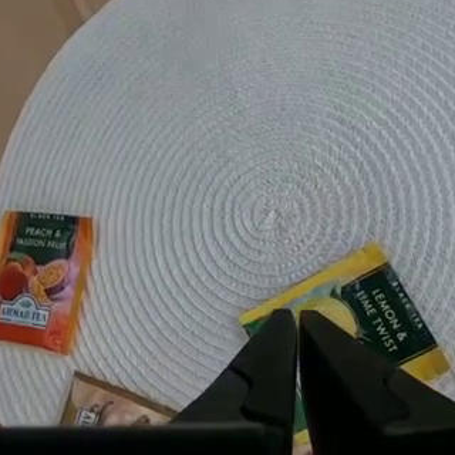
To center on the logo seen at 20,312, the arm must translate left.
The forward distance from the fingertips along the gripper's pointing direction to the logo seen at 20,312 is one hundred thirty-one millimetres.
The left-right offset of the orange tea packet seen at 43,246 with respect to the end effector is one hundred thirty-three millimetres left.
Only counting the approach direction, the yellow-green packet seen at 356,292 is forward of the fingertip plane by ninety-seven millimetres.
